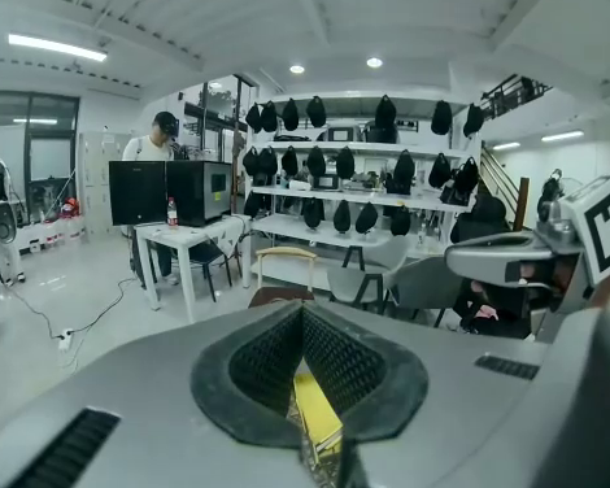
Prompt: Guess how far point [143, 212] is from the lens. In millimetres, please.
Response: 1153 millimetres.

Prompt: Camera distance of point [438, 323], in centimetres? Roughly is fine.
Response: 124 centimetres.

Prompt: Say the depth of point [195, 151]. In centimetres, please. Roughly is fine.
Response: 420 centimetres.

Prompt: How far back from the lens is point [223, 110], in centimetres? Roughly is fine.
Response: 502 centimetres.

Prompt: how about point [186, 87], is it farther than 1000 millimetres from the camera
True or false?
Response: True.

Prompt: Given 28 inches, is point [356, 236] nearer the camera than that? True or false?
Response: False.

